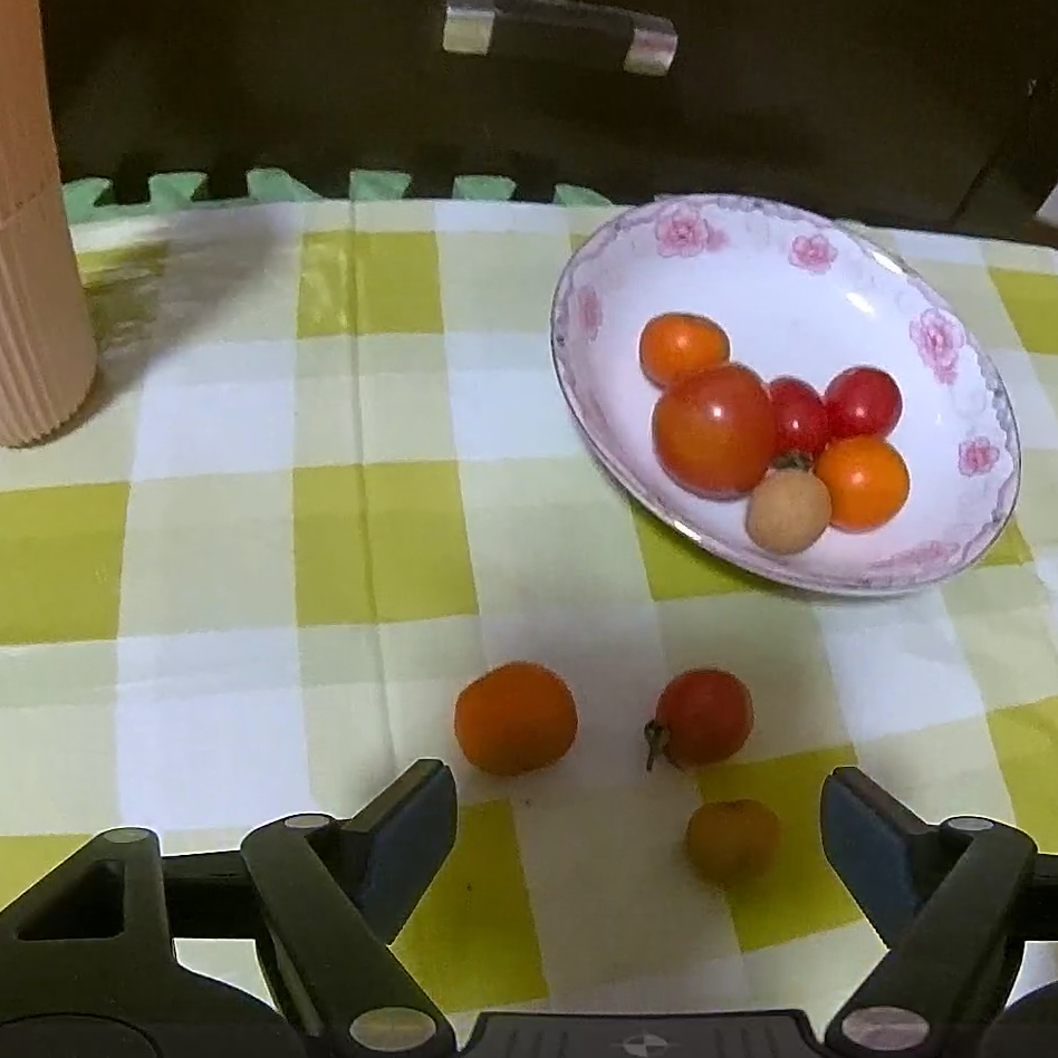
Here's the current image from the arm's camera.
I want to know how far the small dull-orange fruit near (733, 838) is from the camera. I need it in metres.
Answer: around 0.221 m
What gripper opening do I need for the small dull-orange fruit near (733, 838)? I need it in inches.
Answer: around 1.1 in
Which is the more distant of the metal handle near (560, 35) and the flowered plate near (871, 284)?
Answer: the flowered plate
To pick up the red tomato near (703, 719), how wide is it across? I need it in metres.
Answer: around 0.029 m
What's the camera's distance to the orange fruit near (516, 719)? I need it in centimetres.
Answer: around 21.1 cm
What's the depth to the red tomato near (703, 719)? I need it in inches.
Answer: around 9.2 in
